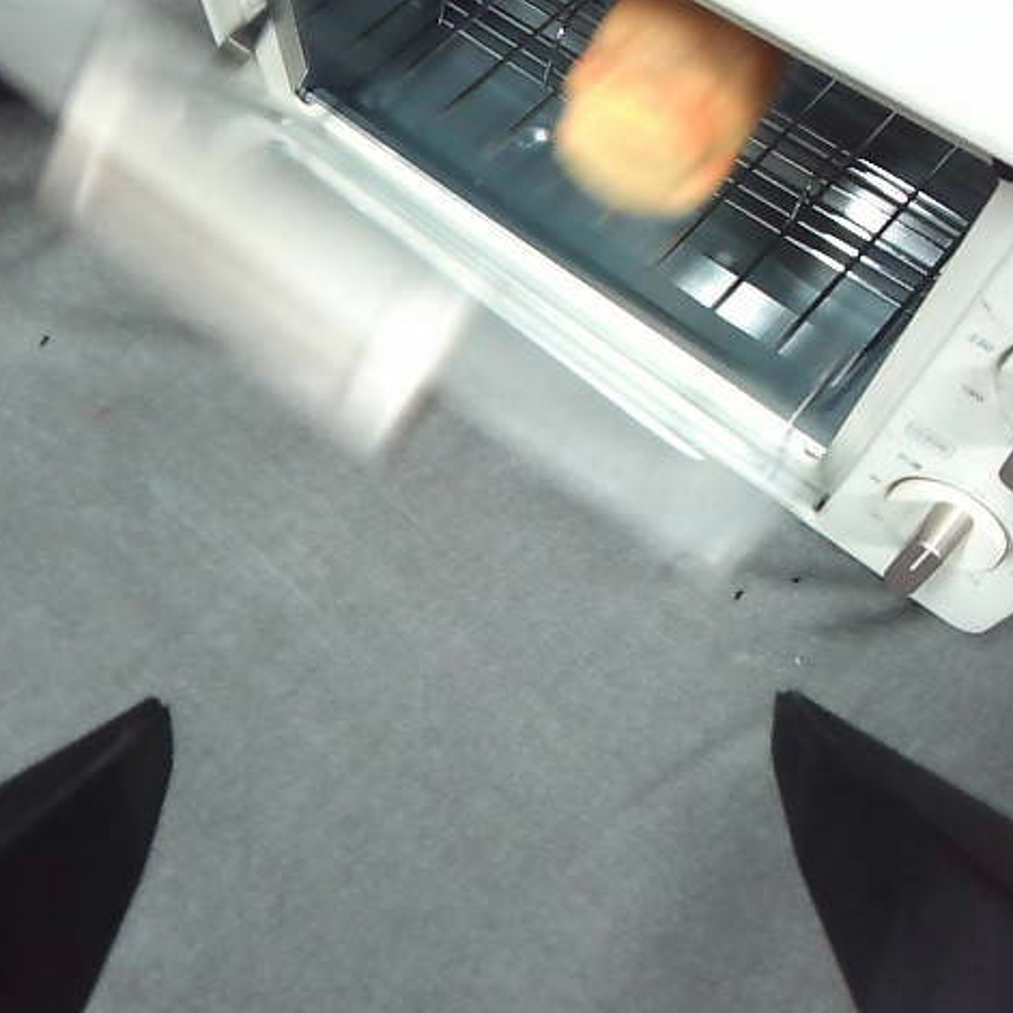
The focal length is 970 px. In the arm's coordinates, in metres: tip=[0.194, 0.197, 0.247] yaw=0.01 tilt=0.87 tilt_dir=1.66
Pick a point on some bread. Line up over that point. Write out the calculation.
Bread: at (672, 87)
Where the gripper would land: (527, 906)
Error right in the picture ≈ 0.047 m
Error up in the picture ≈ 0.190 m
Picture right, in the arm's axes = (cos(yaw), sin(yaw)) = (cos(0.01), sin(0.01)) = (1.000, 0.010)
Picture up, in the arm's axes = (-sin(yaw), cos(yaw)) = (-0.010, 1.000)
Move = error right × picture right + error up × picture up = 0.047 × (1.000, 0.010) + 0.190 × (-0.010, 1.000) = (0.045, 0.190) m
Target = tip + move = (0.194, 0.197) + (0.045, 0.190) = (0.239, 0.387) m
Distance to move = √(0.045² + 0.190²) = 0.195 m
Already lined up (within 0.02 m)? 0.195 ≥ 0.02, so no
